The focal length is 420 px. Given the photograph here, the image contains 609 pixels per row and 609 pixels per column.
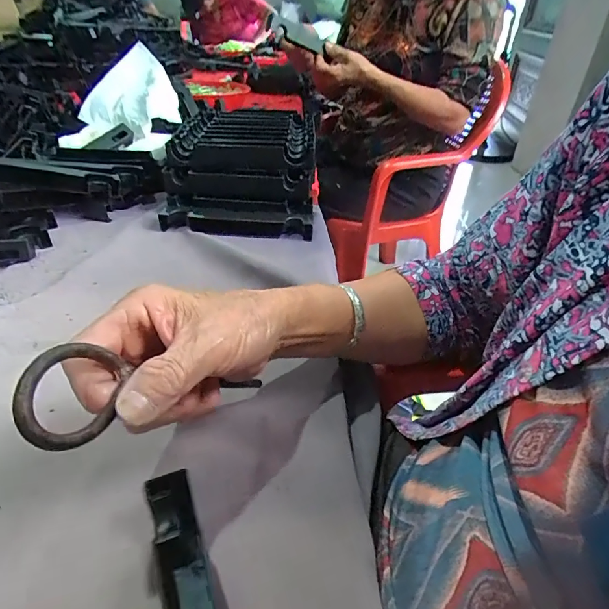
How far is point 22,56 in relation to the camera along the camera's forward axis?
139.9 centimetres

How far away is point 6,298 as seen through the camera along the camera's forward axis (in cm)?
42.1

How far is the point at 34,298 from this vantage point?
41.4cm

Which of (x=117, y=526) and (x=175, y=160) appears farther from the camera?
(x=175, y=160)

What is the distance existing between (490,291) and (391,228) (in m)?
0.776

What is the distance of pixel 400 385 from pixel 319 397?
0.105 meters

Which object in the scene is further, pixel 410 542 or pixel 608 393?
pixel 410 542

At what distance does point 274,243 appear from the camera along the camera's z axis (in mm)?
535

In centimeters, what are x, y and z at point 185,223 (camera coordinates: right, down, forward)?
(-15.4, -10.4, 54.4)

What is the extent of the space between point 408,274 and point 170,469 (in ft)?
0.781

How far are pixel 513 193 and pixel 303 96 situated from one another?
1485 millimetres

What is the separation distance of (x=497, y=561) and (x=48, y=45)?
1.734 meters

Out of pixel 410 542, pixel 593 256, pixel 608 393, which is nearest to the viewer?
pixel 608 393

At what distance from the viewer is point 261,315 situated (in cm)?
23.8

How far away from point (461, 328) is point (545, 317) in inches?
5.68

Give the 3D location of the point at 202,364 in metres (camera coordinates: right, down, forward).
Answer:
(-0.049, 0.029, 0.204)

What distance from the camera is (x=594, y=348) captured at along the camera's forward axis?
0.626ft

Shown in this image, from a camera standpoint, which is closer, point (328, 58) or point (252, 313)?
point (252, 313)

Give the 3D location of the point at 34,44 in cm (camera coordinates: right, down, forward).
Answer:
(-86.3, -83.2, 135.0)

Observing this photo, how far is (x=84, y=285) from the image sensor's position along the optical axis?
1.450 ft

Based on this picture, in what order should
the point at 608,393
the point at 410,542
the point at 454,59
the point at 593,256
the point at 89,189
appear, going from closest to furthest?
1. the point at 608,393
2. the point at 593,256
3. the point at 410,542
4. the point at 89,189
5. the point at 454,59

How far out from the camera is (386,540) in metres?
0.296

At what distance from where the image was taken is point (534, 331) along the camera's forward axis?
234mm
